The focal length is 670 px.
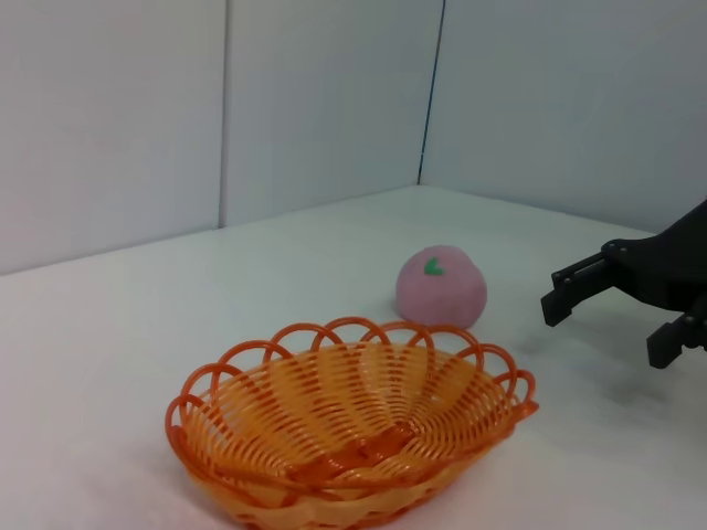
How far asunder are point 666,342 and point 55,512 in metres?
0.30

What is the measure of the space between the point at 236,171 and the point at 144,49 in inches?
5.82

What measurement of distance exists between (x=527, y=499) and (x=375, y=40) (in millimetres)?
579

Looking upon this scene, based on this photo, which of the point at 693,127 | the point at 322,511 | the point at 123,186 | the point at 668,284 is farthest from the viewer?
the point at 693,127

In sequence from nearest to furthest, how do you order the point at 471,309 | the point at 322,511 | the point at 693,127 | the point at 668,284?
the point at 322,511 < the point at 668,284 < the point at 471,309 < the point at 693,127

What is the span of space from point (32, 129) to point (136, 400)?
0.23 meters

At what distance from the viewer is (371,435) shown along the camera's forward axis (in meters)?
0.32

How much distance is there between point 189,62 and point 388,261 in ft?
0.77

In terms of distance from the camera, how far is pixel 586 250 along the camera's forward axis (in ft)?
2.27

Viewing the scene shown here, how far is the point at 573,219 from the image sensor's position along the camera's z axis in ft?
2.68

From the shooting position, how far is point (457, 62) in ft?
2.83

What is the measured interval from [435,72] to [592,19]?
0.20 metres

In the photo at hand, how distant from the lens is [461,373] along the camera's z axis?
347 mm

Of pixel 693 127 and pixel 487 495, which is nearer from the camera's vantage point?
pixel 487 495

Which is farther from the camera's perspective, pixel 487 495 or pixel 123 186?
pixel 123 186

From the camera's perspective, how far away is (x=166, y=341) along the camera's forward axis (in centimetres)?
40.3

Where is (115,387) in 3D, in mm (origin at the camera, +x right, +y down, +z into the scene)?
(-119, 62, 350)

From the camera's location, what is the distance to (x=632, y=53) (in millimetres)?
764

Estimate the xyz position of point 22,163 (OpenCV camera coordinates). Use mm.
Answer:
(-221, -71, 464)

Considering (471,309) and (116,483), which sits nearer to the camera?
(116,483)

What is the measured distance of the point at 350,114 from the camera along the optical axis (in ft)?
2.46

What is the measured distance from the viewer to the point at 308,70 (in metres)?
0.67

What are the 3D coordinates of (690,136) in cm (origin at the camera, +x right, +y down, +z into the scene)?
(38.3, -14.7, 75.6)
